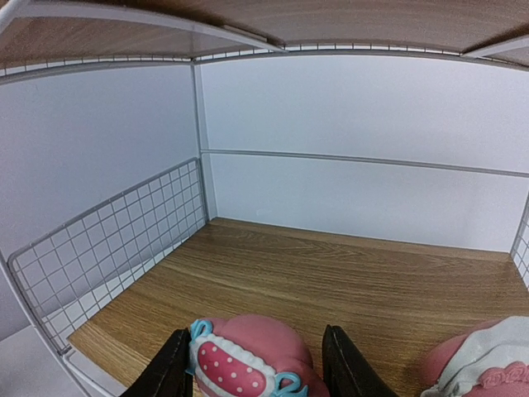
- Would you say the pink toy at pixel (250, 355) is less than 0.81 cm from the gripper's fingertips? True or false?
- False
